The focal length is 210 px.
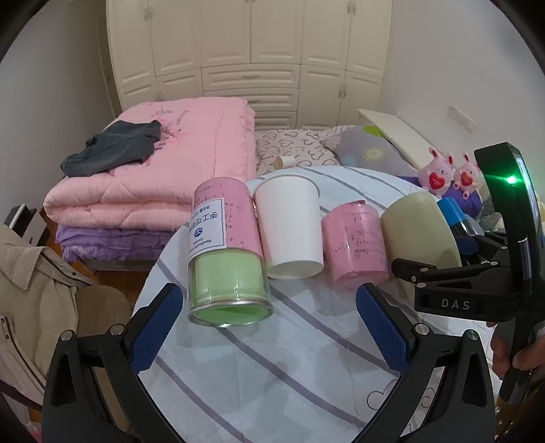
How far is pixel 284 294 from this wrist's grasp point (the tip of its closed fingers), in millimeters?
74

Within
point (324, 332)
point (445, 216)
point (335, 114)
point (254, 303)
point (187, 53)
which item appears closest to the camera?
point (254, 303)

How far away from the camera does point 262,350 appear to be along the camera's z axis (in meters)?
0.16

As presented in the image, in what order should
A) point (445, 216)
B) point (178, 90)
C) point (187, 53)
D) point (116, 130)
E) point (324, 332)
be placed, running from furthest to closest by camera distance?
1. point (178, 90)
2. point (187, 53)
3. point (116, 130)
4. point (445, 216)
5. point (324, 332)

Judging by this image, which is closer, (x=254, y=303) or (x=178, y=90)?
(x=254, y=303)

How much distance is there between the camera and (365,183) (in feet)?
1.01

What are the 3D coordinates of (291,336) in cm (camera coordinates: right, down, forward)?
(2.2, 10.1, 16.9)

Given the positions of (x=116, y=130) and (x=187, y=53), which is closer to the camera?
(x=116, y=130)

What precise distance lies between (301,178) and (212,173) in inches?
20.19

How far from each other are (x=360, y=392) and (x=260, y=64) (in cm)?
183.7

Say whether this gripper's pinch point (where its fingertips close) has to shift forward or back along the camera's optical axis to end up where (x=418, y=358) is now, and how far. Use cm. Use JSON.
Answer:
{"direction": "back", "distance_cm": 8.3}

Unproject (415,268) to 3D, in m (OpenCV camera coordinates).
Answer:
(0.122, 0.037, 0.140)

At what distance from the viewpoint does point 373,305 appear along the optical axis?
8.8cm

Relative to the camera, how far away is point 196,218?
0.590ft

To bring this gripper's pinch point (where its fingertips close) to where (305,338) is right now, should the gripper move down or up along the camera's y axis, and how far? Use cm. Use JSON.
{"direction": "down", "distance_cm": 6.8}

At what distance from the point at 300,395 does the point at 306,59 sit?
6.172 feet

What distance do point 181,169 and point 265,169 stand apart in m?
0.50

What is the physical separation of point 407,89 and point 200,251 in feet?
6.07

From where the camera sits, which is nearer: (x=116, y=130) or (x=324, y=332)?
(x=324, y=332)

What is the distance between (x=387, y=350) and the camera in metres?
0.07

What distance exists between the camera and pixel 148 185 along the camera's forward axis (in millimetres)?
574

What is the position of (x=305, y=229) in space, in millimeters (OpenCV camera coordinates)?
(33, 5, 180)

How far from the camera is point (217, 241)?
0.16 m

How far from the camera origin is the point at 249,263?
15.8 cm

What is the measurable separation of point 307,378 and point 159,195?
62.0 centimetres

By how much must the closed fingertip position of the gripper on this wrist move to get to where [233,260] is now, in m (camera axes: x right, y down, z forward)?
(-0.025, -0.008, 0.022)

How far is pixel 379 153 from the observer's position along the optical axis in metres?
0.93
